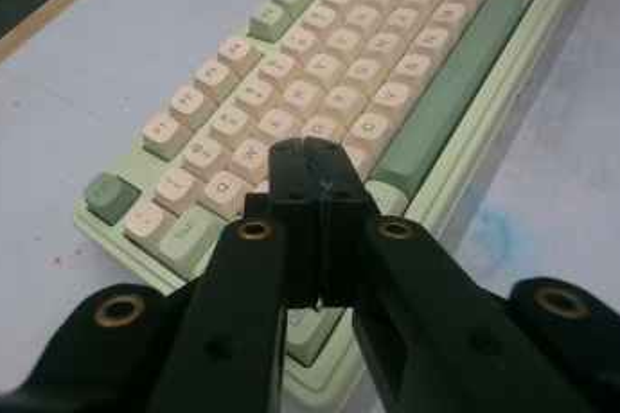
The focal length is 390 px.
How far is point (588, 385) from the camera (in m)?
0.050
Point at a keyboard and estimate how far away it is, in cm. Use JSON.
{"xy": [381, 67], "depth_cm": 17.5}
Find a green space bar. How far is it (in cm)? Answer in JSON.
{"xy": [410, 157], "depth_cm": 14.8}
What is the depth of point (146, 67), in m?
0.280
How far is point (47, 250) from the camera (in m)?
0.210
